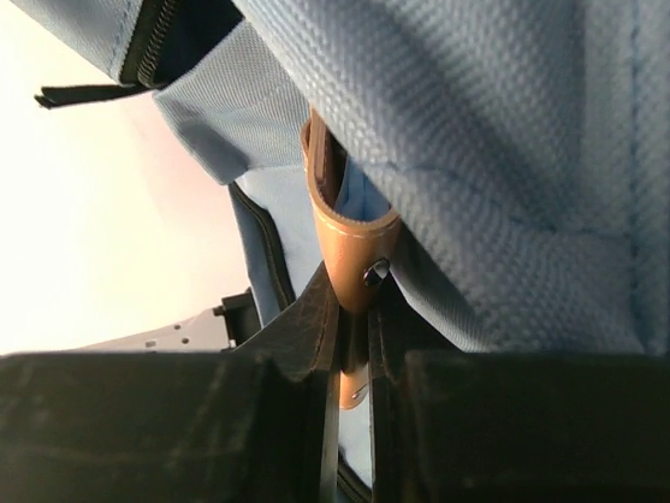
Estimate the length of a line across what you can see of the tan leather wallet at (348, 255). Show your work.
Actual span ≈ 1.4 cm
Edges: (323, 259), (392, 249)
Apparent span = √((392 - 323)² + (259 - 249)²) = 70 px
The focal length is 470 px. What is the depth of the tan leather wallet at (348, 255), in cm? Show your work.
Distance from the camera = focal length × actual span / apparent span = 470 × 1.4 / 70 = 9.4 cm
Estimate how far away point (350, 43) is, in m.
0.080
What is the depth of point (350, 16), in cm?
8.0
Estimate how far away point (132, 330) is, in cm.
73.8
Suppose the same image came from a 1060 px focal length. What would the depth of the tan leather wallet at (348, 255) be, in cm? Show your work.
Distance from the camera = focal length × actual span / apparent span = 1060 × 1.4 / 70 = 21.2 cm
